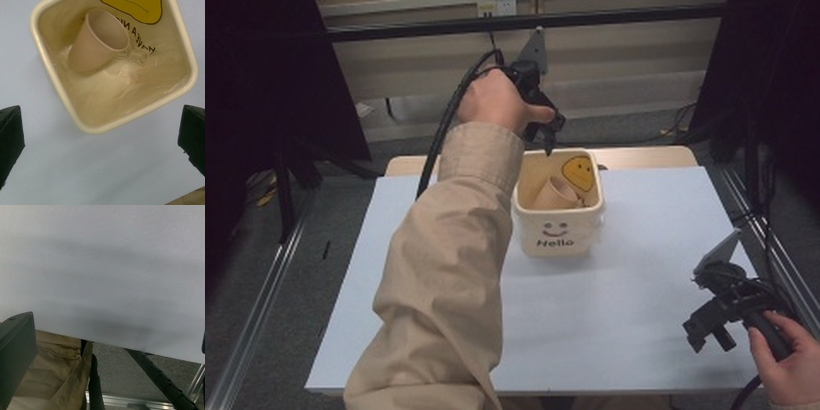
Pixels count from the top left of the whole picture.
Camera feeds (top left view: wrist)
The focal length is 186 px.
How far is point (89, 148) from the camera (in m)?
0.361
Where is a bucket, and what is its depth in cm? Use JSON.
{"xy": [89, 122], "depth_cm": 22.1}
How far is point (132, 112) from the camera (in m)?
0.213
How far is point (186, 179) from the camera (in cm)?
38.7
